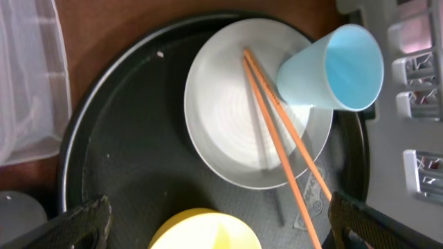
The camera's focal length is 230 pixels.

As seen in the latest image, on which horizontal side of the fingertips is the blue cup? Right
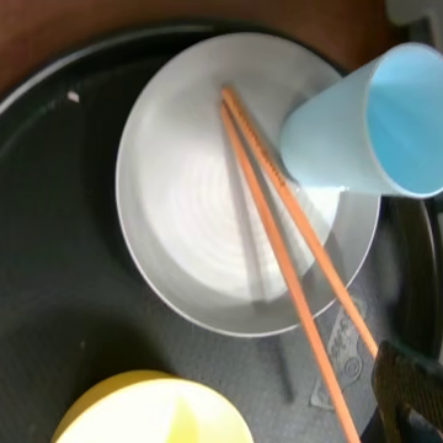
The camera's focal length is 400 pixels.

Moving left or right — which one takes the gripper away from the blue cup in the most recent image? Left
